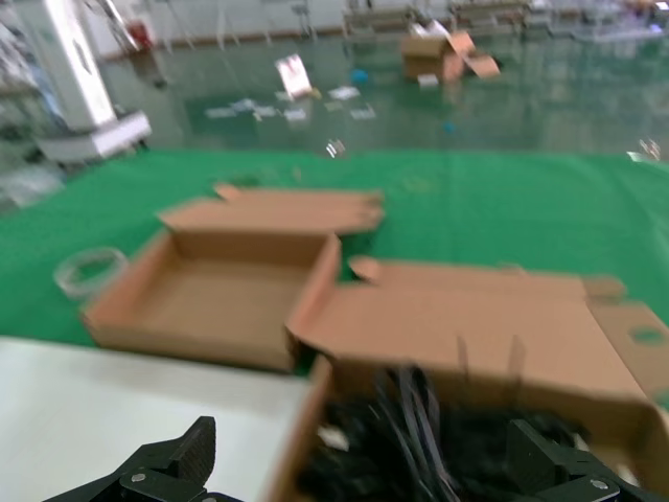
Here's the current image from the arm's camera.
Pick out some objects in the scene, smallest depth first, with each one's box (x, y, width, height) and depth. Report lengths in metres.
1. open cardboard box: [269, 258, 400, 243], 0.352 m
2. open cardboard box: [84, 186, 299, 184], 0.535 m
3. clear tape roll: [54, 247, 75, 52], 0.571 m
4. open cardboard box: [400, 31, 100, 50], 3.975 m

